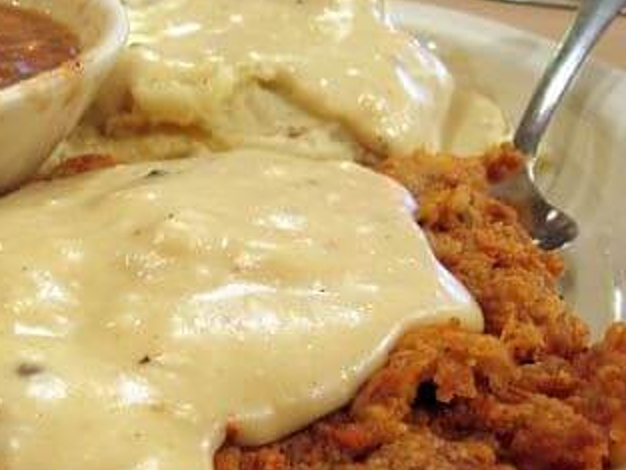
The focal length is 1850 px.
* **the mashed potato at (279, 69)–the silver utensil at (551, 99) distance:** 3.0 inches
* **more distant: the point at (565, 127) or the point at (269, 269):** the point at (565, 127)
* **the silver utensil at (551, 99) distance from lens:** 20.3 inches
